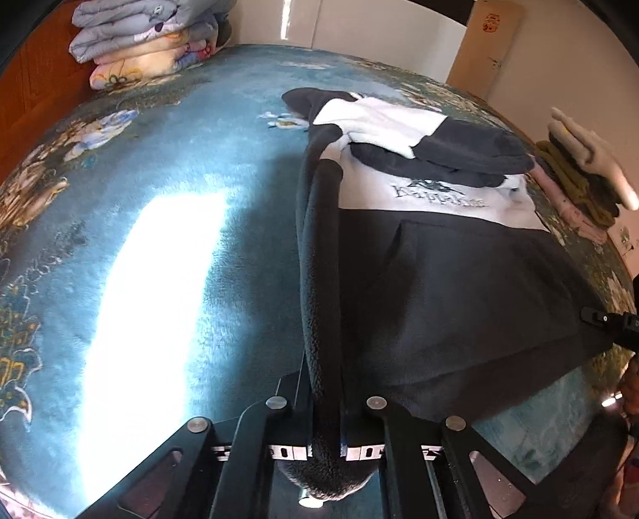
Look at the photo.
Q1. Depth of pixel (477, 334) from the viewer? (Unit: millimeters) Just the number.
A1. 166

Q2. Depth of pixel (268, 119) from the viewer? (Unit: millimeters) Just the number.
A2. 367

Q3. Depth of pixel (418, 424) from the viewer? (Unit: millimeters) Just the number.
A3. 64

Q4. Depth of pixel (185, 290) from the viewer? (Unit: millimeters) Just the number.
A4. 164

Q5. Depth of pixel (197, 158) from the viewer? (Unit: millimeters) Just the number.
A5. 272

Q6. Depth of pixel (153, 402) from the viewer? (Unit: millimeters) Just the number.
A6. 114

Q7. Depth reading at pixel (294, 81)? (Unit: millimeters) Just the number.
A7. 538

